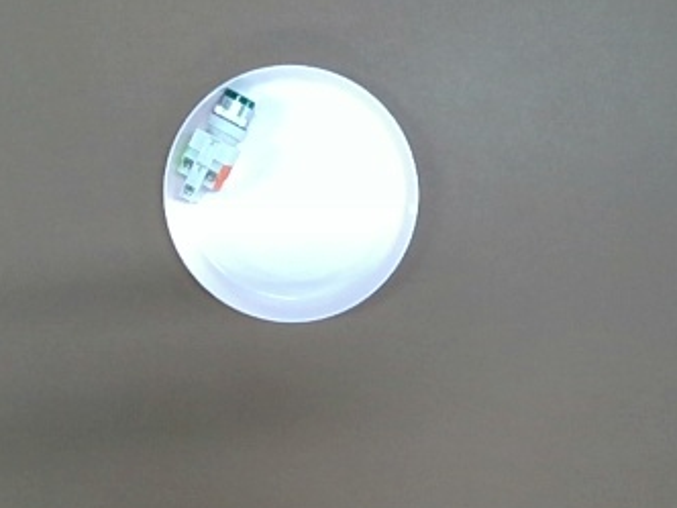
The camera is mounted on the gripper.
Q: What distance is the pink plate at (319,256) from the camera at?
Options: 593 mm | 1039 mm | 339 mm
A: 593 mm
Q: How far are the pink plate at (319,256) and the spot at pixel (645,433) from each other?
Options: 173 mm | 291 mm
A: 291 mm
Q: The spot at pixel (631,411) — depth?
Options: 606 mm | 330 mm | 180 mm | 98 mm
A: 606 mm
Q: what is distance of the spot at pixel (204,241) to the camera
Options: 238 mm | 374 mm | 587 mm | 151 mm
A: 587 mm
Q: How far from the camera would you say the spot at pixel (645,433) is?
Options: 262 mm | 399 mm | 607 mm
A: 607 mm
